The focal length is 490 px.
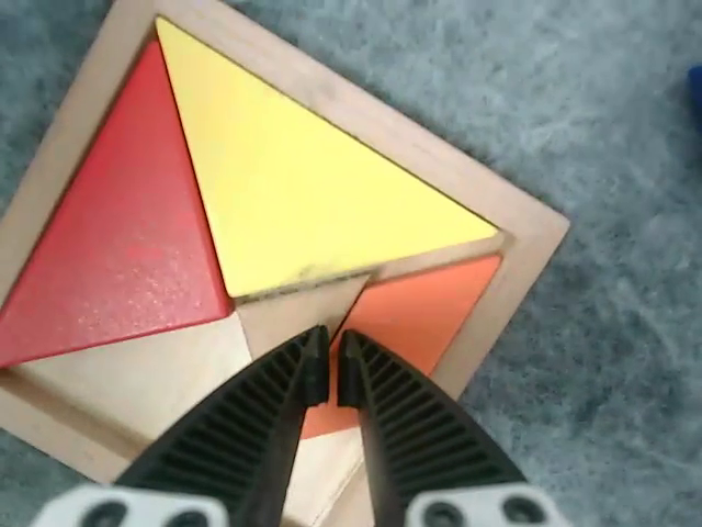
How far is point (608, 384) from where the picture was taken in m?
0.135

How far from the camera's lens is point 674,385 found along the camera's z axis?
135mm

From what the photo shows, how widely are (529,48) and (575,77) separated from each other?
0.045 feet

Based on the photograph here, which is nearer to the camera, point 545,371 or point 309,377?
point 309,377

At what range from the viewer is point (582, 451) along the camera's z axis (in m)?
0.138

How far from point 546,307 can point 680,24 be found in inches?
3.11

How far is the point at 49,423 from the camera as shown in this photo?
13.1cm

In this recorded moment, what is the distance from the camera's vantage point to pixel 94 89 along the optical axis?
0.122 m

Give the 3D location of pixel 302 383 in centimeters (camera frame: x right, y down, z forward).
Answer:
(-1.3, 2.7, 11.1)

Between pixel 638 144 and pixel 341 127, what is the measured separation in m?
0.077

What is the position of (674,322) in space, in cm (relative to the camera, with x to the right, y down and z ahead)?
(8.3, 1.6, 13.3)

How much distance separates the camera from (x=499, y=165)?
0.423ft

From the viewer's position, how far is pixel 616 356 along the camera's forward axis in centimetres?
13.4

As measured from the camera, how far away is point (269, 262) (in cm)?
12.6

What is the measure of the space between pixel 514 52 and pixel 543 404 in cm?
9.4

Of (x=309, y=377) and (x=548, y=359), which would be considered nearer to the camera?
(x=309, y=377)

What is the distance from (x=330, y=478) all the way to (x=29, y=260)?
9.8 cm

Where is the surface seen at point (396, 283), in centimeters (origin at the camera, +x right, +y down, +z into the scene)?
(0.9, 0.5, 12.5)

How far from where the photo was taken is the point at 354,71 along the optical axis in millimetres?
127

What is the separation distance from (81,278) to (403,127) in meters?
0.090

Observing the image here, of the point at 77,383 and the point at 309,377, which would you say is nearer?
the point at 309,377
